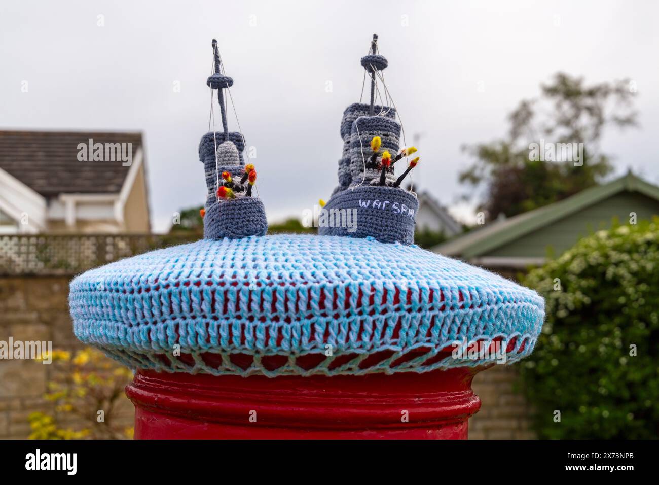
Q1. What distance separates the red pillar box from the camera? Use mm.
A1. Approximately 1211 millimetres.

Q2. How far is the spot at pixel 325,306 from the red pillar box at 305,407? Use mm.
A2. Approximately 141 millimetres.

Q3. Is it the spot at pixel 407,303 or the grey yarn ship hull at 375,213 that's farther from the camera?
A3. The grey yarn ship hull at 375,213.

